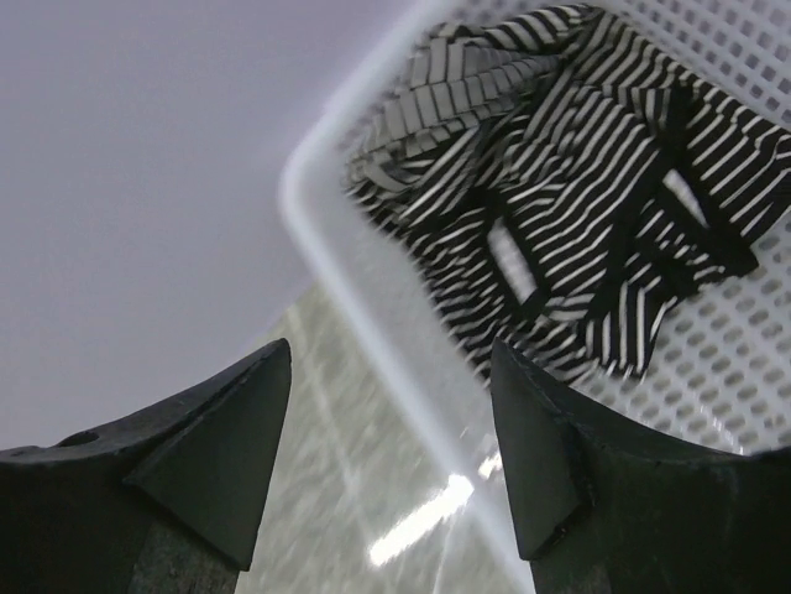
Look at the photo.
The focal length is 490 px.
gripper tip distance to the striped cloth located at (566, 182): 0.217 meters
